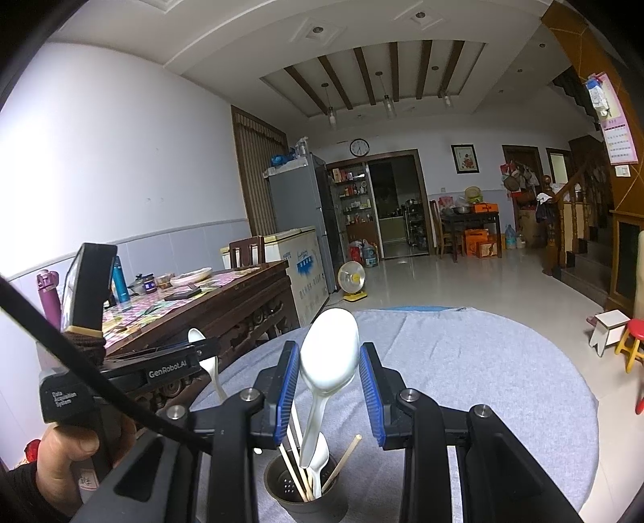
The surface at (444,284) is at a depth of 109 inches.
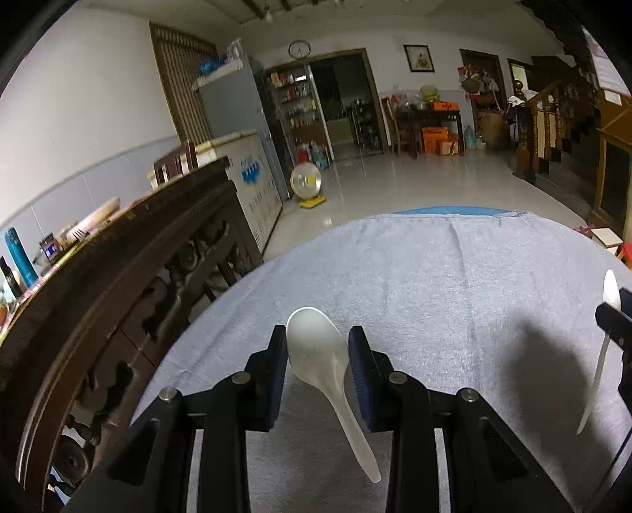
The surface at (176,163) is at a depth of 37 inches.
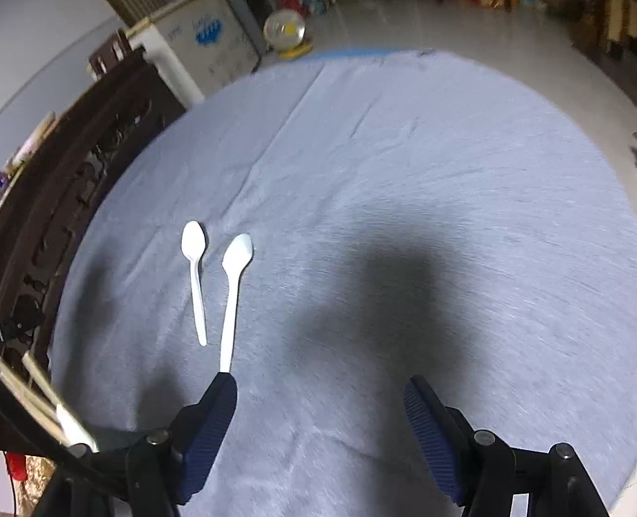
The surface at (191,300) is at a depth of 12 inches.
